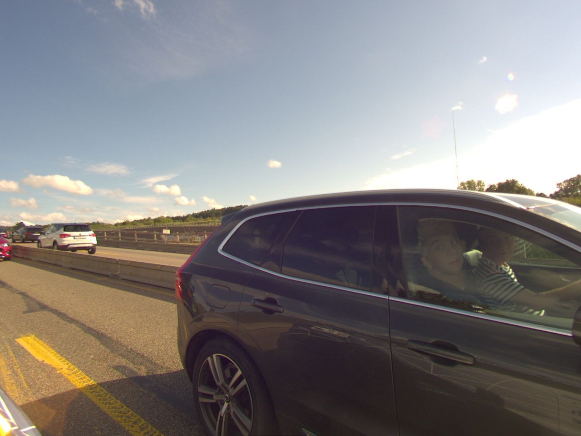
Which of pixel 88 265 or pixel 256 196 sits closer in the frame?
pixel 256 196

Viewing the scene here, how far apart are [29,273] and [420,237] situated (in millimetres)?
12911

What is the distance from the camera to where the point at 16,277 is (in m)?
10.1

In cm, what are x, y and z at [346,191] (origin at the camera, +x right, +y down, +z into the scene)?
(35, -16, 228)

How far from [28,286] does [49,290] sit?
129 centimetres

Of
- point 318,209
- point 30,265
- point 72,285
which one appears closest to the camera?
point 318,209

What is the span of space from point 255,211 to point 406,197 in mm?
1279

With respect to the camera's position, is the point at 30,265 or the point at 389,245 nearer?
the point at 389,245

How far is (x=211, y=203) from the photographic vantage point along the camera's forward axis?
2909mm

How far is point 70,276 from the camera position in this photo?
10.3 m

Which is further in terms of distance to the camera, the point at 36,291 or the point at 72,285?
the point at 72,285

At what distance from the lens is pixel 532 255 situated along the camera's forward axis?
2.50 m

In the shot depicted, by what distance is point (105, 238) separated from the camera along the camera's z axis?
16341 mm

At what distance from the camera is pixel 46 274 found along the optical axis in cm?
1065

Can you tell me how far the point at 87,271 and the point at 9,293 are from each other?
312cm

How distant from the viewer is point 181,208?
2970 mm

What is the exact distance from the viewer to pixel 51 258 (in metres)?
13.6

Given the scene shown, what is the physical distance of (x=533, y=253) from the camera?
8.69 ft

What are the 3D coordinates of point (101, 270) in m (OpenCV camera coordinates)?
(-5.47, 1.46, 10.40)

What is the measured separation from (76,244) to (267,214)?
1588cm

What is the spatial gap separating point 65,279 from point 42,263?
5543 mm

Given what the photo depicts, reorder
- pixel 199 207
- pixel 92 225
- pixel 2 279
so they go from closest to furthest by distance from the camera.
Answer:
pixel 199 207, pixel 2 279, pixel 92 225

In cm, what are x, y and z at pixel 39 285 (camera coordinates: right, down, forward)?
(-615, 160, 882)
